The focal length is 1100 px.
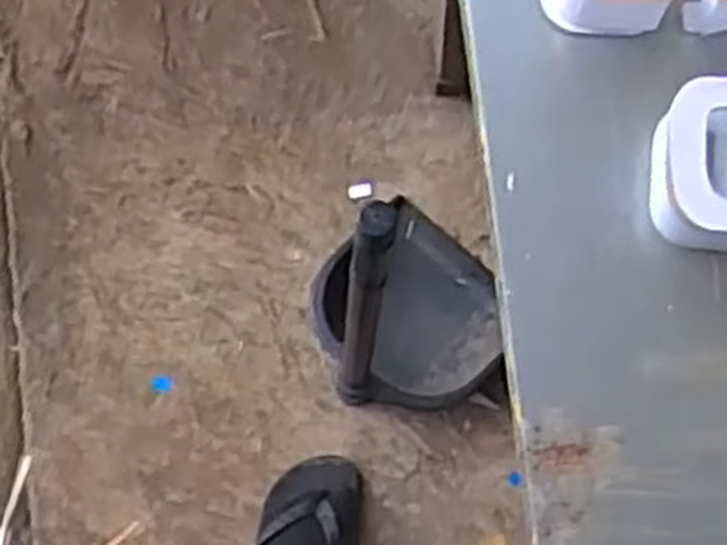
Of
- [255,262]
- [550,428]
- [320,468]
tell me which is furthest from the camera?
[255,262]

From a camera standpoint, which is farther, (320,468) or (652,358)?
(320,468)

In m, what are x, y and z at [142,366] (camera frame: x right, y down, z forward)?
(-0.265, 0.119, 1.399)

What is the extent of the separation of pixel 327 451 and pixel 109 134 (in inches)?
18.97

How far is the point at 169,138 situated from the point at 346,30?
0.271 meters

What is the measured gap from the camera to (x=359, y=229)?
4.711 ft

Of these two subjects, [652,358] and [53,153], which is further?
[53,153]

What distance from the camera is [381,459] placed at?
53.31 inches

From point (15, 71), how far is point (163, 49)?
179 millimetres

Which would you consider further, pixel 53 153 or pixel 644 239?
pixel 53 153

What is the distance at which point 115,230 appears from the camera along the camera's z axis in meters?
1.438

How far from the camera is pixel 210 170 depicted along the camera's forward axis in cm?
146.4

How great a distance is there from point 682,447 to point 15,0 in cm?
121.3

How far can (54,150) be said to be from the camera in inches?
57.38

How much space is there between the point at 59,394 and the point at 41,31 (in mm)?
468

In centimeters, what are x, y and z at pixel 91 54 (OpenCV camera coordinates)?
(-33.5, -27.0, 150.1)

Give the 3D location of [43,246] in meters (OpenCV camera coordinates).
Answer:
(-0.383, -0.026, 1.433)

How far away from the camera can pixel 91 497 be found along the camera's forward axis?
1346 mm

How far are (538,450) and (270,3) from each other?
1074mm

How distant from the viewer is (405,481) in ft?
4.386

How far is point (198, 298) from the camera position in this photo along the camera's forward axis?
1420 millimetres

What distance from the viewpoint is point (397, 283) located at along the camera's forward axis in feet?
4.580

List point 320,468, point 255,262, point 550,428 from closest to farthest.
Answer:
point 550,428 → point 320,468 → point 255,262
